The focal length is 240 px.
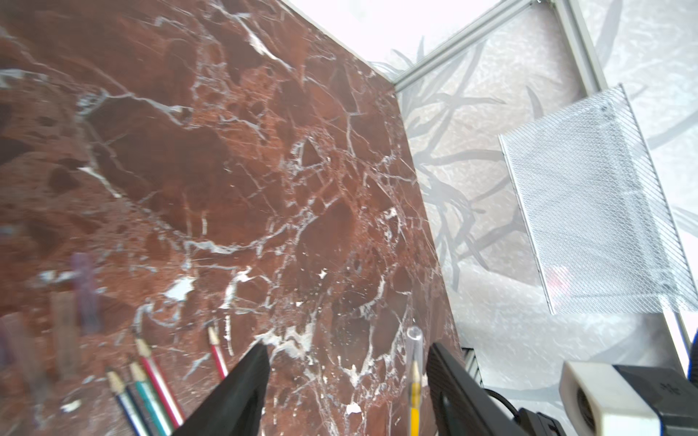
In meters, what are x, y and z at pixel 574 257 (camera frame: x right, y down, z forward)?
(0.457, 0.076, 0.488)

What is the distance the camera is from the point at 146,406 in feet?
0.536

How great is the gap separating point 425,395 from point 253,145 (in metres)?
0.471

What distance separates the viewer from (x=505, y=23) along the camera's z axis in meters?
0.570

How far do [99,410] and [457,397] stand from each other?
8.24 inches

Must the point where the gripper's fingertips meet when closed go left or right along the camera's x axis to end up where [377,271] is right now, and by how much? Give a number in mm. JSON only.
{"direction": "right", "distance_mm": 51}

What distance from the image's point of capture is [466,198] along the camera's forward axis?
0.646m

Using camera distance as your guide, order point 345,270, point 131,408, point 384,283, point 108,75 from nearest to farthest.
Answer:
point 131,408, point 108,75, point 345,270, point 384,283

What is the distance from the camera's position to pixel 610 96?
400 mm

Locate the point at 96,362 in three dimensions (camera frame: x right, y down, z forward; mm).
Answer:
(-157, 86, 153)

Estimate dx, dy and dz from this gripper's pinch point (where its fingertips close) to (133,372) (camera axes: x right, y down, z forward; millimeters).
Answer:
(-142, 47, 67)

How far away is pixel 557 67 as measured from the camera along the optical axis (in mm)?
521

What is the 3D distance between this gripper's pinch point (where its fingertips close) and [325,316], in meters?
0.217

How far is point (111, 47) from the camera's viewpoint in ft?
0.647

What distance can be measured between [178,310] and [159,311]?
0.040 ft

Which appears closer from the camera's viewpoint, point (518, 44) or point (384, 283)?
point (384, 283)

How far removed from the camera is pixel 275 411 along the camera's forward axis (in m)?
0.229

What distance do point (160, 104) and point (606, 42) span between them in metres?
0.740

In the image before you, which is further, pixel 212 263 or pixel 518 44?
pixel 518 44

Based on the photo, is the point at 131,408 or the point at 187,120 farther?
the point at 187,120

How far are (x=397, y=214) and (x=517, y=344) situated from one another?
440 mm

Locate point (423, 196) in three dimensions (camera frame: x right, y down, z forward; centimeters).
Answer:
(22.3, -5.6, 71.1)

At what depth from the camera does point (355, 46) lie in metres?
0.570

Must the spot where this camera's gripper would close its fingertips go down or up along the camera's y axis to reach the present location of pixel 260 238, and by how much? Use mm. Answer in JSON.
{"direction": "up", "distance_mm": 29}

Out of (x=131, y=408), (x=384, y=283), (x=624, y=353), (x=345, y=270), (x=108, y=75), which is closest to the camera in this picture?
(x=131, y=408)

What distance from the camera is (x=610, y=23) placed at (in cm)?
46.2

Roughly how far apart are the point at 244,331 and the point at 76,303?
11.5 centimetres
